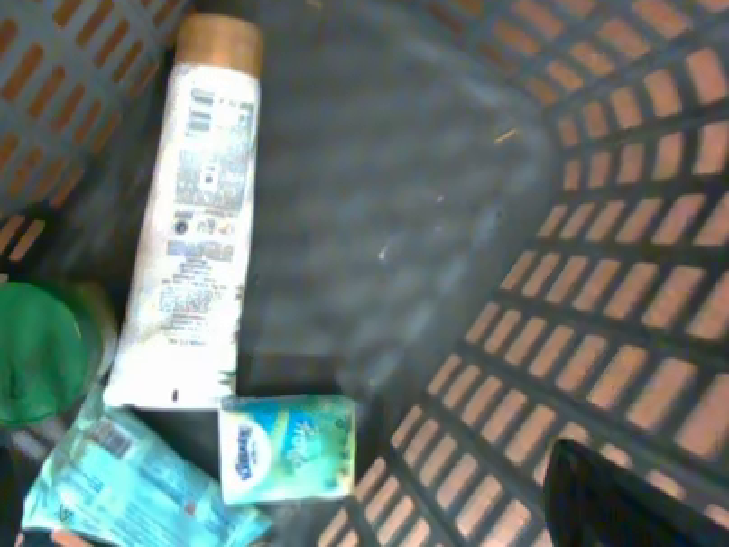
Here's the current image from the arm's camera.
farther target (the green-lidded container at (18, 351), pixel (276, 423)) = pixel (276, 423)
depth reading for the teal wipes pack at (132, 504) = 295 mm
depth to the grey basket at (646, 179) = 285 mm
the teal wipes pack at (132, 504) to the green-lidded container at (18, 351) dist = 106 mm
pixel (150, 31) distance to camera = 283 mm
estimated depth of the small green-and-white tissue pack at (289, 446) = 317 mm
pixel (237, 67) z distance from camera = 301 mm
